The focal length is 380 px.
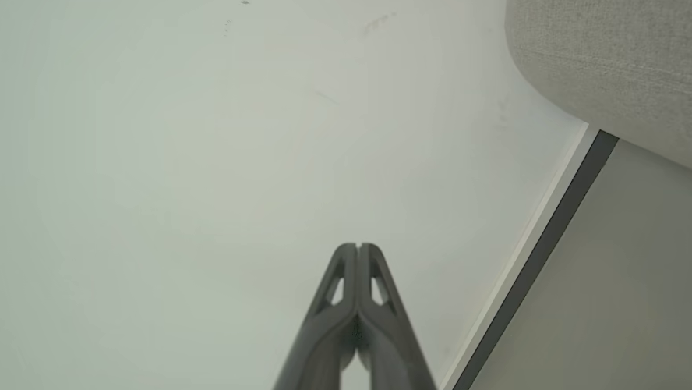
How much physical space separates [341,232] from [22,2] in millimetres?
509

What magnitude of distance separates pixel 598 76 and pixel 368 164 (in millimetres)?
360

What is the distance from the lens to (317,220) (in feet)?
2.02

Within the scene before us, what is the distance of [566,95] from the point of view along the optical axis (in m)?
0.31

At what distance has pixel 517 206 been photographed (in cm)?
62.0

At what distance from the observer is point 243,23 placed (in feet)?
1.65

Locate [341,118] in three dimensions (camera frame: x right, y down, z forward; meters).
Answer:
(-0.007, -0.109, 0.555)

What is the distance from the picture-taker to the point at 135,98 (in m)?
0.53

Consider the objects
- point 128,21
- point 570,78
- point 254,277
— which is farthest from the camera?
point 254,277

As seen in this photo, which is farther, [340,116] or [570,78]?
[340,116]

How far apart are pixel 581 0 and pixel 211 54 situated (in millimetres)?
429

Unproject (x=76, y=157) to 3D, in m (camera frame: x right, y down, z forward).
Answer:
(-0.387, -0.053, 0.556)

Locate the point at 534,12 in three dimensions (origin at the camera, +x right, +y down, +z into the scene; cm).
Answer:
(15.5, -15.0, 31.3)

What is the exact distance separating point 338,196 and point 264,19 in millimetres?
260

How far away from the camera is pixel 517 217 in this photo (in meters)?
0.63

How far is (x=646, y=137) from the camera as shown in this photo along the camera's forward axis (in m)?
0.25

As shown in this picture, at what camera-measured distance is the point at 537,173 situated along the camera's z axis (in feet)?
1.96

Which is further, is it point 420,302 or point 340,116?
point 420,302

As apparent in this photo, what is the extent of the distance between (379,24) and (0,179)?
588mm

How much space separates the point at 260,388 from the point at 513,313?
0.53 m

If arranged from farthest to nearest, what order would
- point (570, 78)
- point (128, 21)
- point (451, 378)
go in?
point (451, 378), point (128, 21), point (570, 78)

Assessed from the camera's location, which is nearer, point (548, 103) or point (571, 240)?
point (548, 103)

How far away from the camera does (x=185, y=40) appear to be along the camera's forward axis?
20.00 inches
